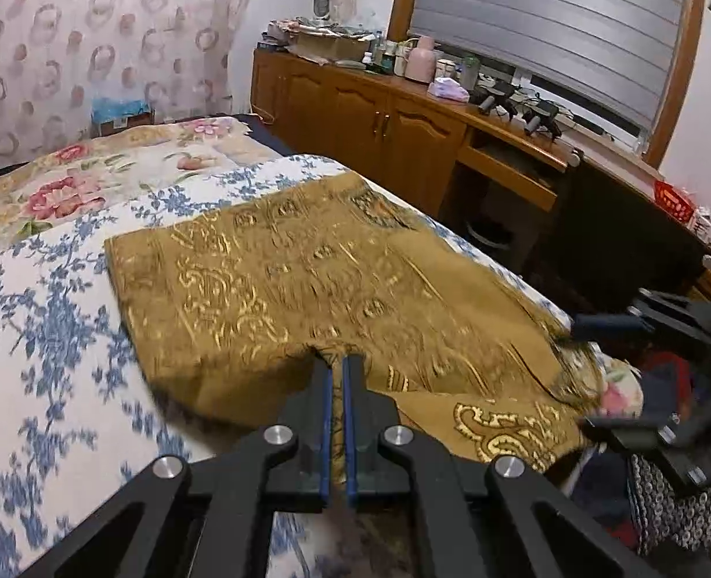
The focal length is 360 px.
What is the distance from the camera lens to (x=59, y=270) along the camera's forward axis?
24.3cm

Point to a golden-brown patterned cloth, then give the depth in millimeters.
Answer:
[284, 280], 287 millimeters

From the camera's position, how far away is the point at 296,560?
0.146 metres

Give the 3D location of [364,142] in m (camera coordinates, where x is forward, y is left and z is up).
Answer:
(1.533, -0.044, 0.668)

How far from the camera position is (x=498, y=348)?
0.831 feet

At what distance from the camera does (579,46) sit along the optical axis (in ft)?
3.393

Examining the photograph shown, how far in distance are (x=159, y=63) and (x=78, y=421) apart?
2.046 metres

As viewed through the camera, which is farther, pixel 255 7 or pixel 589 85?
pixel 255 7

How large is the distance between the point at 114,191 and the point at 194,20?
4.458 feet

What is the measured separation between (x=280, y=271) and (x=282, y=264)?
0.010 meters

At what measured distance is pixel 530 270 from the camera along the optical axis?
0.901 meters

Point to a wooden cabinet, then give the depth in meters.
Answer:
(387, 135), 1.424 meters

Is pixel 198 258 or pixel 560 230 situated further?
pixel 560 230

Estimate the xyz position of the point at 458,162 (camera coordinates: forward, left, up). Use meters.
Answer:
(1.252, -0.393, 0.473)

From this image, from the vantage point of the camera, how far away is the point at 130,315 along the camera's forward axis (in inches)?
8.29

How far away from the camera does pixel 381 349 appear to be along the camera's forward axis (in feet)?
0.812

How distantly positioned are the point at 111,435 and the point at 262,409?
105 millimetres

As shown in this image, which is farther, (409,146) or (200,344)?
(409,146)

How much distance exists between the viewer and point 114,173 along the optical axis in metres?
0.887

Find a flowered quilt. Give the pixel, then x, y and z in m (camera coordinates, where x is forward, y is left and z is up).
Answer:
[52, 182], at (0.788, 0.957, 0.326)

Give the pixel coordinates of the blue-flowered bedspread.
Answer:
[21, 339]
